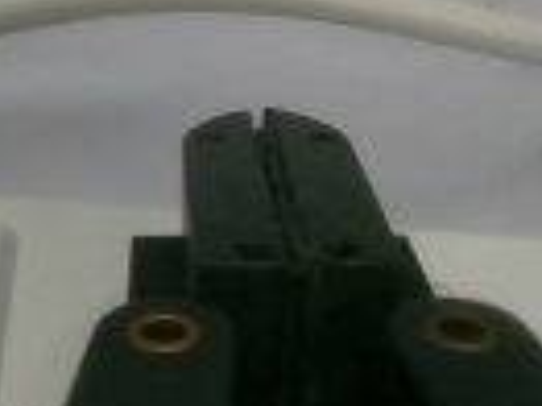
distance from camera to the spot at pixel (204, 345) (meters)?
0.070
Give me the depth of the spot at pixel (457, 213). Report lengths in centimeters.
16.0
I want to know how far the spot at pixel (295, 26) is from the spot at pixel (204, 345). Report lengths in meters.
0.113
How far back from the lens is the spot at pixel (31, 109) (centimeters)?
15.3
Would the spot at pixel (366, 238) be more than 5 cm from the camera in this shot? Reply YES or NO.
YES
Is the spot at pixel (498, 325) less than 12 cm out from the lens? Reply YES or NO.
YES
